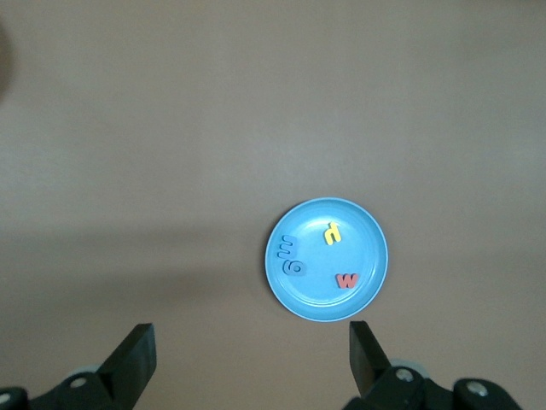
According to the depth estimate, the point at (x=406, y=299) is 56.2 centimeters from the camera.
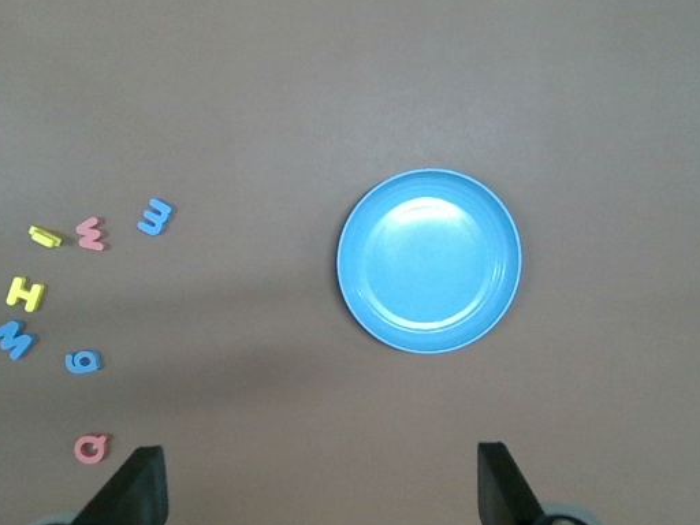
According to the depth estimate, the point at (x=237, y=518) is 60.9 centimeters from the camera.
